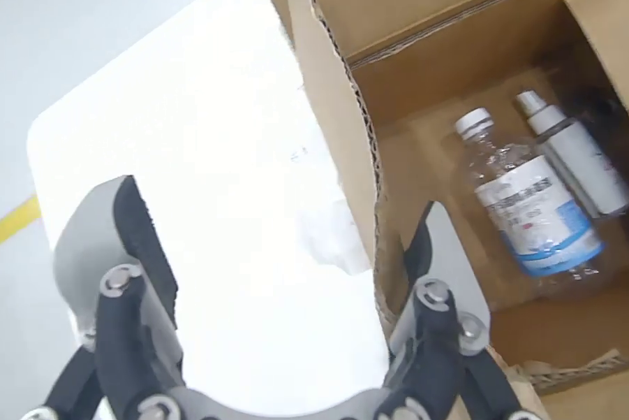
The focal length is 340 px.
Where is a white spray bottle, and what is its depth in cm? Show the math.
Position in the image: (574, 156)
Edges: (527, 91), (619, 214)
Apparent size = √((619 - 527)² + (214 - 91)²) = 154 px
True size ≈ 13.7 cm
Distance from the camera = focal length · true size / apparent size = 340 · 13.7 / 154 = 30.2 cm
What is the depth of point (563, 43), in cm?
30.1
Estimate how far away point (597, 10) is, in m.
0.21
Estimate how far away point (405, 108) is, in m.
0.33
